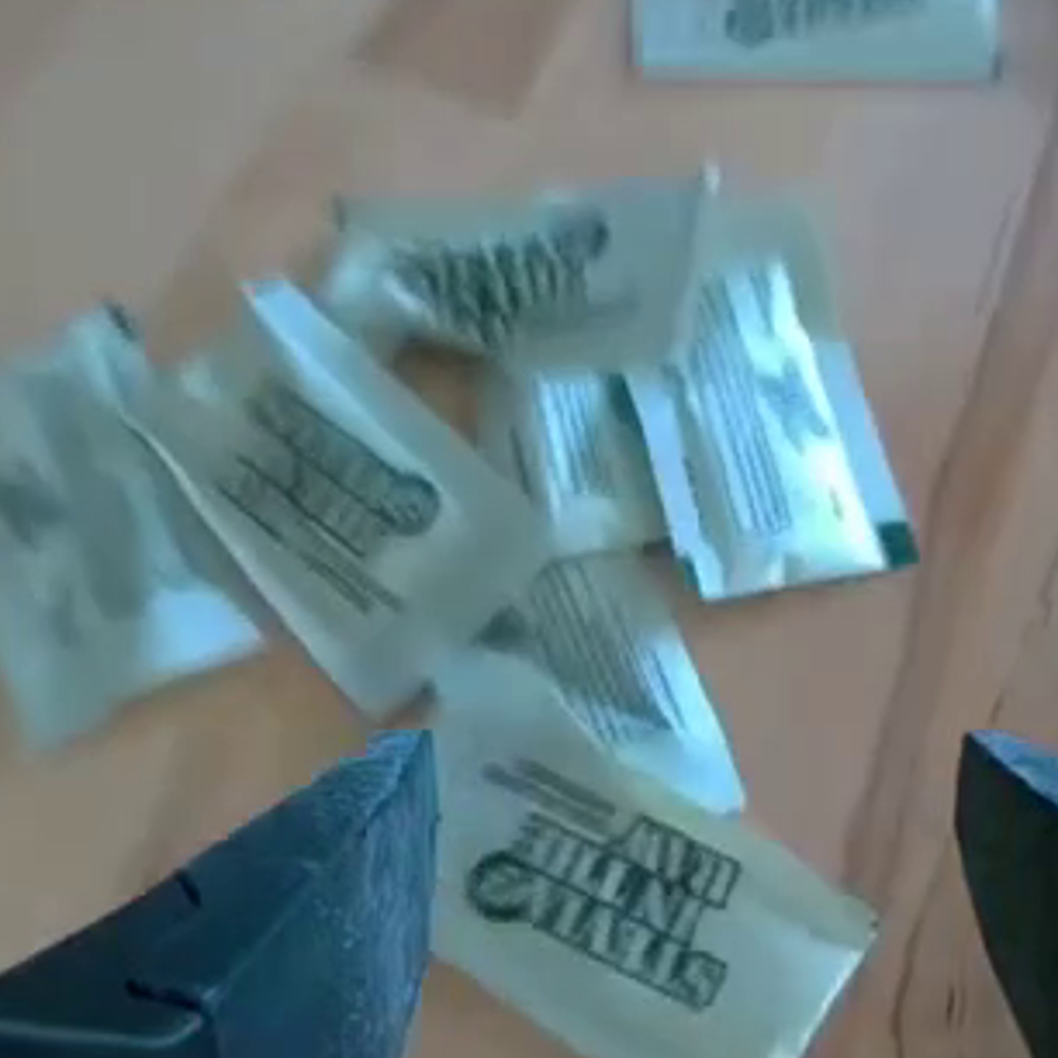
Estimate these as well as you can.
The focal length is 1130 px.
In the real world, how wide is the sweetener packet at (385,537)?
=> roughly 3.4 cm
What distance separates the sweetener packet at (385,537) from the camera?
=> roughly 15.7 cm
